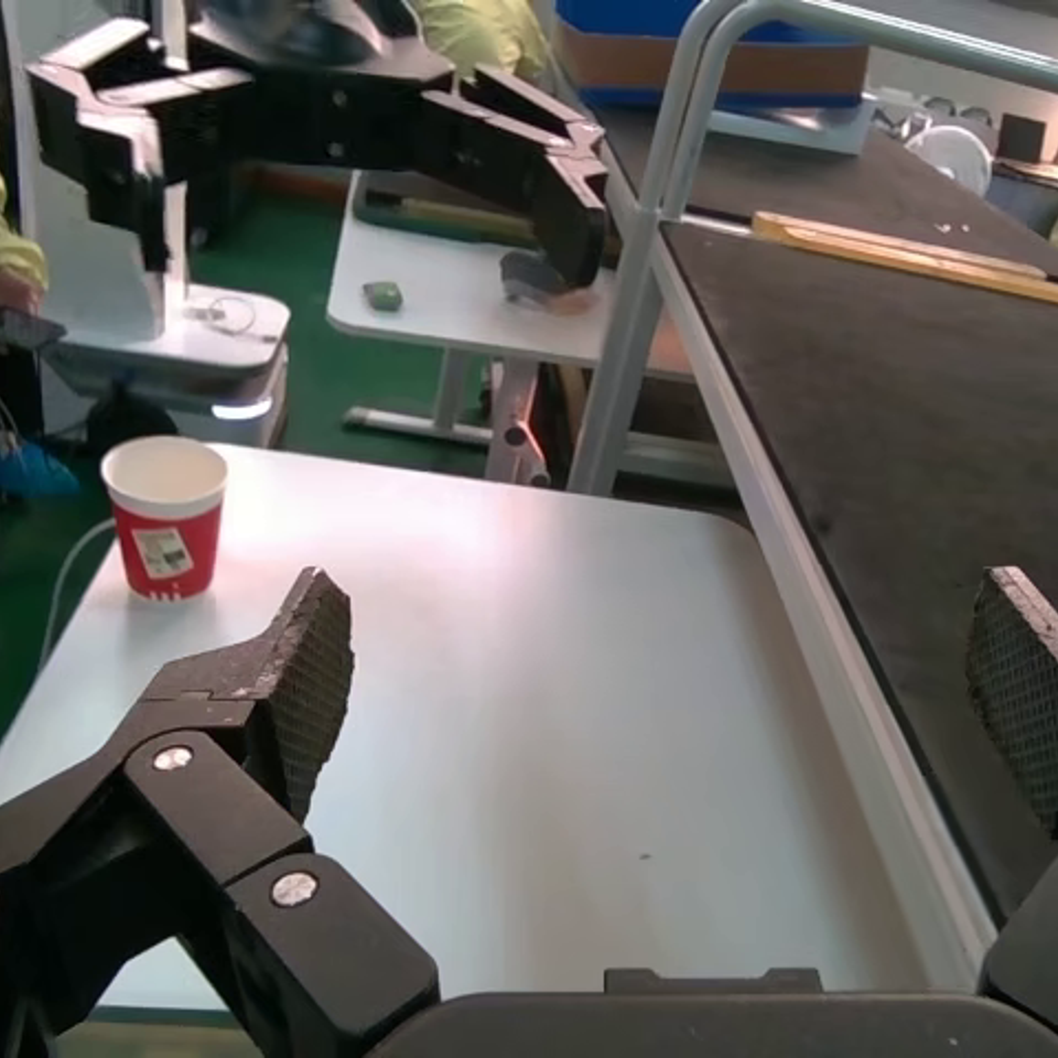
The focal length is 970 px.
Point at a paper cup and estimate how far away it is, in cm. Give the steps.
Pixel: (168, 474)
Endpoints: (164, 437), (164, 598)
Size in pixels = 598 - 437 = 161 px
Physical size ≈ 11.9 cm
Depth = focal length × physical size / size in pixels = 970 × 11.9 / 161 = 71.7 cm
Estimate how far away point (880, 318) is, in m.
0.93
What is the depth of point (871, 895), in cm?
62.4
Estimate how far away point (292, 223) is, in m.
3.80
